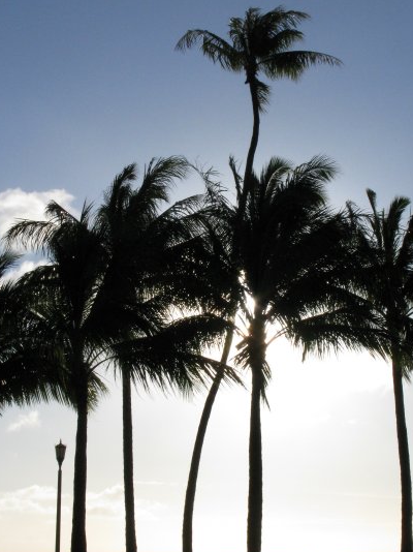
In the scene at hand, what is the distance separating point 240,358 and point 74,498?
4.90 m

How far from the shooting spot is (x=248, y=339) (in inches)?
824

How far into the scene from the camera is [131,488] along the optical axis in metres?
24.8

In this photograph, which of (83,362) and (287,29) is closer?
(83,362)

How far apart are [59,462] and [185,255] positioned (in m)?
11.5

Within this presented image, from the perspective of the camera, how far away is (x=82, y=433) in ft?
64.2

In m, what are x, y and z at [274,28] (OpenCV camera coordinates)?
(2.03, -7.45, 26.31)

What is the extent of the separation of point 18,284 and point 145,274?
3054 millimetres

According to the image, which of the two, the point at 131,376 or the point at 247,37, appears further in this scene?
the point at 247,37

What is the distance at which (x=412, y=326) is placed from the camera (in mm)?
25650

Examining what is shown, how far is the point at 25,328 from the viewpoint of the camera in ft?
69.2

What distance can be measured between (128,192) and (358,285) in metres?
6.97

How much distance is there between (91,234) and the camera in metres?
19.8

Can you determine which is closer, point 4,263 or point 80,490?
point 80,490

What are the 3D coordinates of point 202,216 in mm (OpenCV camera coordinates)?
(-89, -1476, 21896)

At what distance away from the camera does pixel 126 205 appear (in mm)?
24523

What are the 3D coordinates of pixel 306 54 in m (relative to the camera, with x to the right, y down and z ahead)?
(2.96, -6.59, 26.00)

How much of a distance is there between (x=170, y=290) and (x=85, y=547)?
618 cm

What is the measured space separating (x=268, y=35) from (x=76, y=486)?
14.5m

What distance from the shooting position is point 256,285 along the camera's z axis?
2067cm

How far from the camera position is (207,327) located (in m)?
20.8
